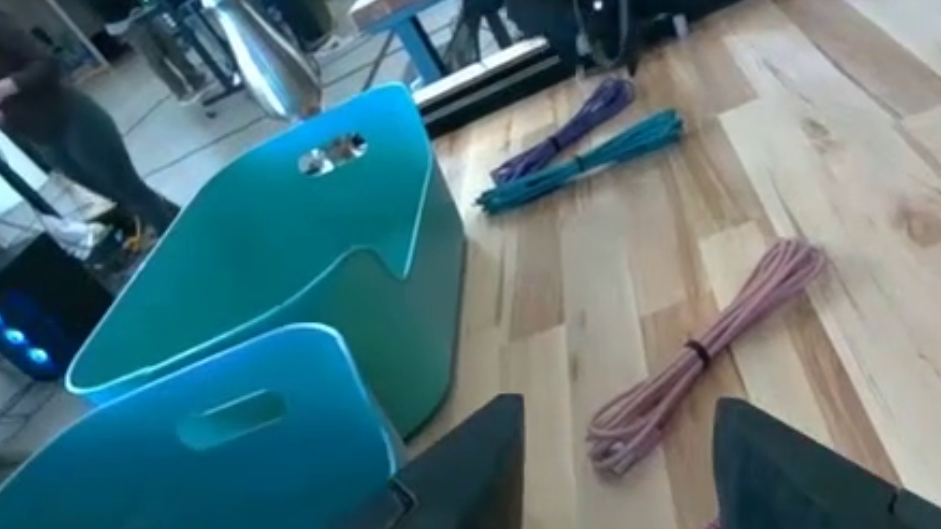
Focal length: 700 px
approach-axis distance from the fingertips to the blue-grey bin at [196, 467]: 7.9 inches
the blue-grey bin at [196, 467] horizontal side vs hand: Left
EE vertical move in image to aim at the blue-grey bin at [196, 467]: Down
